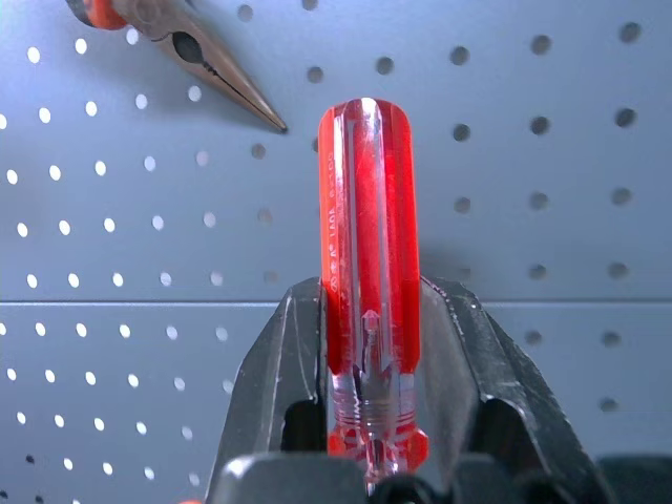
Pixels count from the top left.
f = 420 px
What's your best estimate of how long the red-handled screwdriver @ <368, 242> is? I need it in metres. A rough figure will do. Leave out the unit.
0.09
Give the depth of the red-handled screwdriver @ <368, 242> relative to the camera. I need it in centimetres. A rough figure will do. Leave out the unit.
9
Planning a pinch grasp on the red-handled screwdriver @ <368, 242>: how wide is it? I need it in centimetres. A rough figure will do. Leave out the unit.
2
